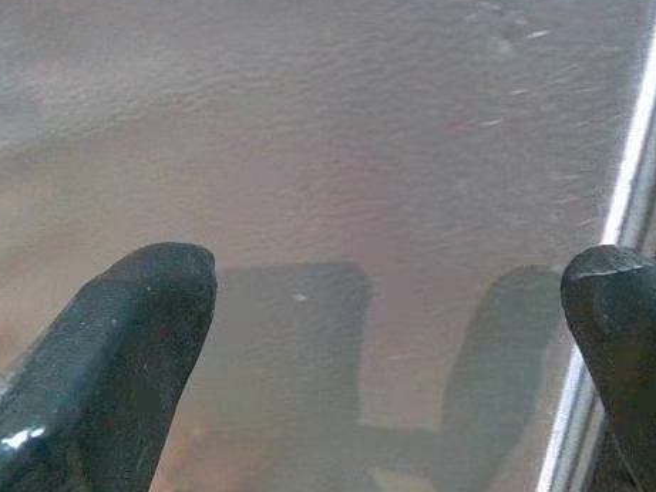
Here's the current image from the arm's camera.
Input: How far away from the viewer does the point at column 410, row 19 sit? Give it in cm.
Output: I'd say 11.2 cm.
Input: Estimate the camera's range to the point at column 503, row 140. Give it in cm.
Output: Maybe 11.6 cm.
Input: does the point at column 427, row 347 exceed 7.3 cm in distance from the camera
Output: Yes.
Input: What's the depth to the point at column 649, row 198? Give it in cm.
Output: Maybe 11.0 cm.
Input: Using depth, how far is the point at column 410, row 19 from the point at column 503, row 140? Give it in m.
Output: 0.031 m or so.
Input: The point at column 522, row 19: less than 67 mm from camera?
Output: No.
